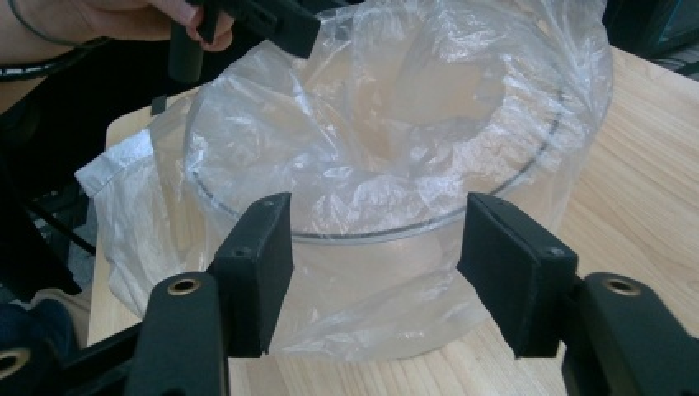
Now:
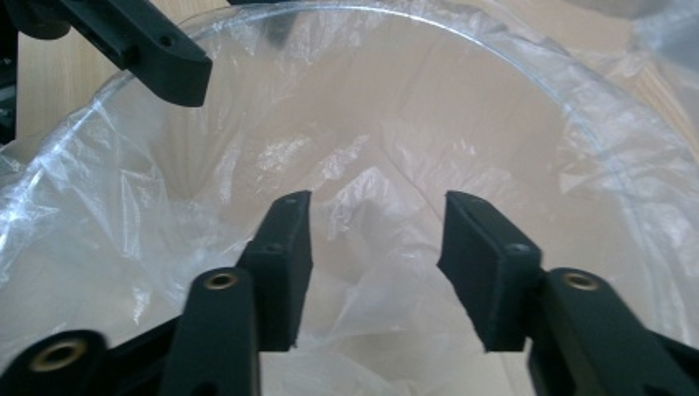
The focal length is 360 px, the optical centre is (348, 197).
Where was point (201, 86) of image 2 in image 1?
moved
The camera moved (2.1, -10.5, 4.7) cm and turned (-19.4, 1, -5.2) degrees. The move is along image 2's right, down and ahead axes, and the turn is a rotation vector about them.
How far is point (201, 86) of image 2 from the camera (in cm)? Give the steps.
Match in image 1: it moved, so can't triangulate
Depth ≈ 10.8 cm
